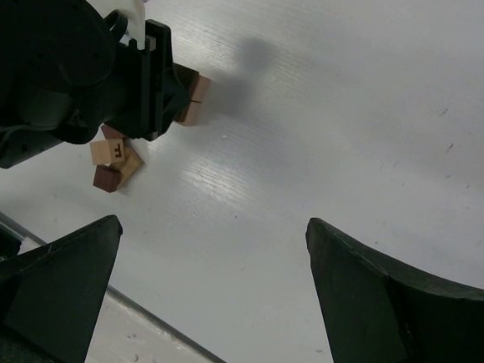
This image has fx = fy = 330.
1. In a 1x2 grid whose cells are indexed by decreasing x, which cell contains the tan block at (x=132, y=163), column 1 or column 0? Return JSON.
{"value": "column 1"}
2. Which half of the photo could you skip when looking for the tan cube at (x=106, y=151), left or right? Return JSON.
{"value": "right"}
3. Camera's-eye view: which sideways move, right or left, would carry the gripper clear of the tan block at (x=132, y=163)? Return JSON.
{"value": "right"}
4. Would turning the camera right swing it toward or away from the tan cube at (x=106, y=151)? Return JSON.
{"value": "away from"}
